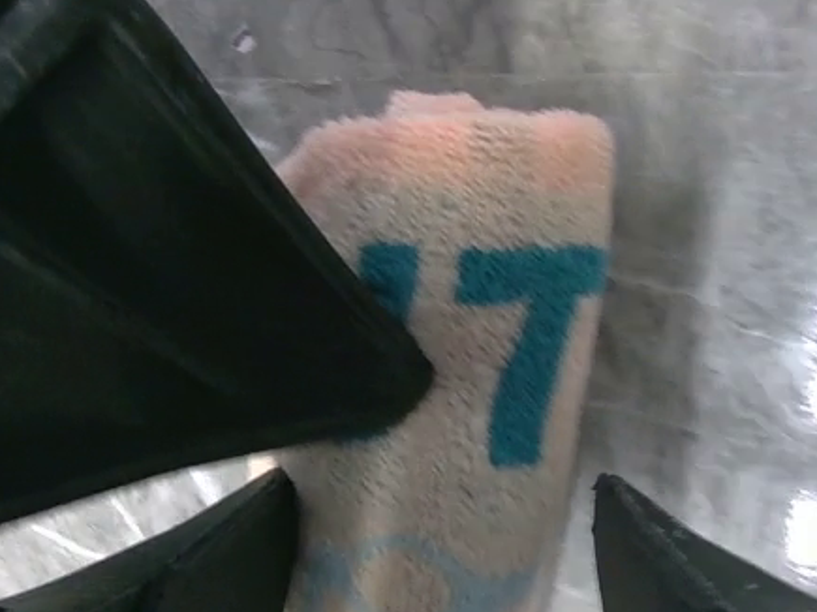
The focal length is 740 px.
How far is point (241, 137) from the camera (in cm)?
8.5
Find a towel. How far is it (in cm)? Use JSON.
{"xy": [466, 209], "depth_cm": 11.1}
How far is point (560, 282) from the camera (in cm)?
11.7
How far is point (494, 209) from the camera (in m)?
0.112
